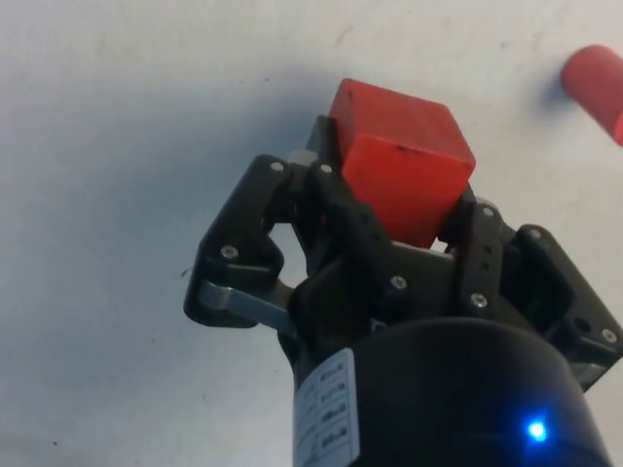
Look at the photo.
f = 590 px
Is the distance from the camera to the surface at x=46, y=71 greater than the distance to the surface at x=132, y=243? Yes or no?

No

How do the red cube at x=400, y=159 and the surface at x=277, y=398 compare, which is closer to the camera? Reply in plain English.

Going with the red cube at x=400, y=159.

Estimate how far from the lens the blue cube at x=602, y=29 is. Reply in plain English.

I can't spot any blue cube.

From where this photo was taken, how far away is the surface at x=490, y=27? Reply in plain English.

Somewhere near 295 mm.

